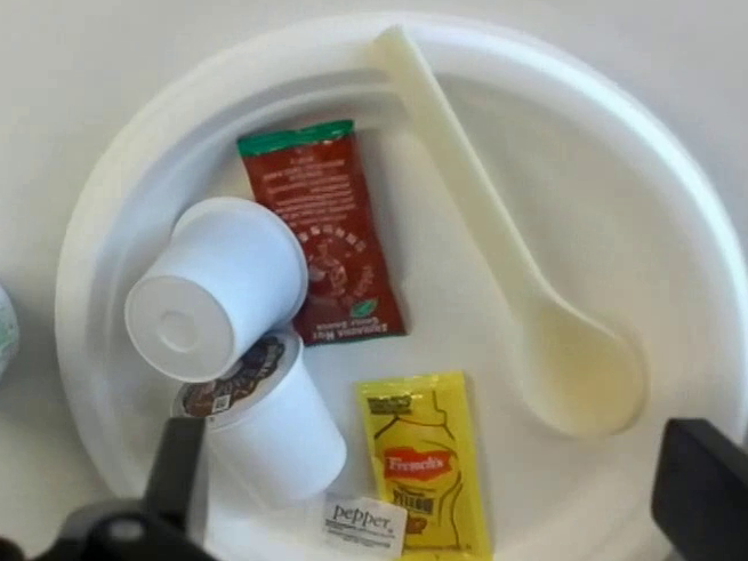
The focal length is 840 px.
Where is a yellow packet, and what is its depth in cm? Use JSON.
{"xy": [427, 463], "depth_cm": 30.5}
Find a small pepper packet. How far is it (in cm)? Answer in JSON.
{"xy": [363, 526], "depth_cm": 32.1}
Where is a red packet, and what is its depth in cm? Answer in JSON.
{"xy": [331, 238], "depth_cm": 27.3}
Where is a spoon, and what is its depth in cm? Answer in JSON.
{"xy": [495, 227], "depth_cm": 25.7}
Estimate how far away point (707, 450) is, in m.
0.14
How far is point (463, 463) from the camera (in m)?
0.30
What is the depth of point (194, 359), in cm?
25.5
